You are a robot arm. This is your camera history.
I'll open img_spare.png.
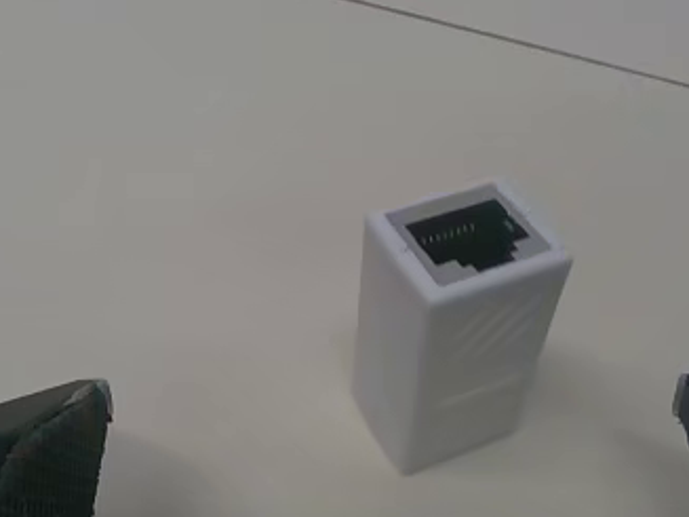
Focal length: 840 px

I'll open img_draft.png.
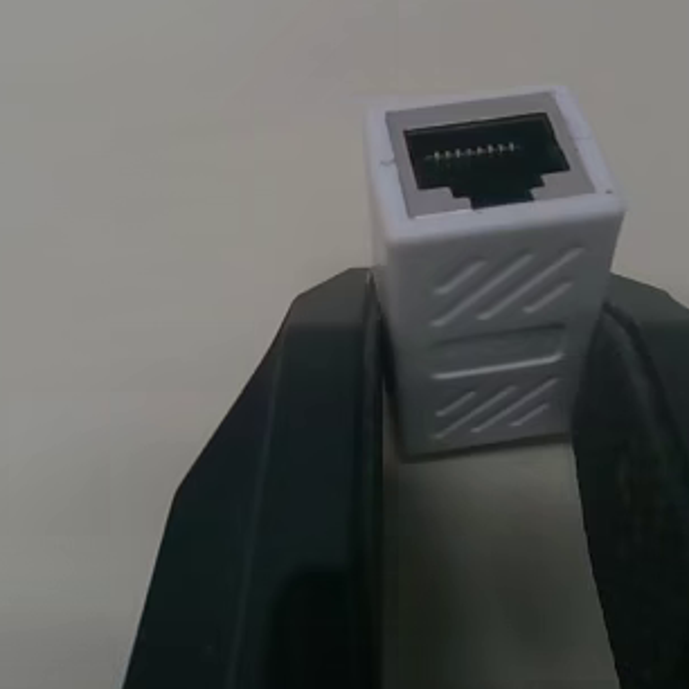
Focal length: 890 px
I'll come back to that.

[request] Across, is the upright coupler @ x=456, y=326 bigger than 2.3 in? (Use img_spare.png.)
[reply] No.
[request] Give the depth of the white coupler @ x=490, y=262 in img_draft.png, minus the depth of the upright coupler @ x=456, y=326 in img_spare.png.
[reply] -0.9 in.
